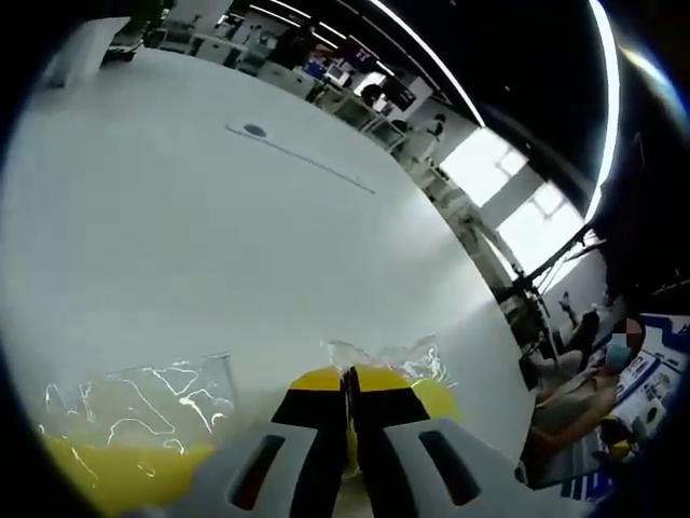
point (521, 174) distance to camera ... 364.9 centimeters.
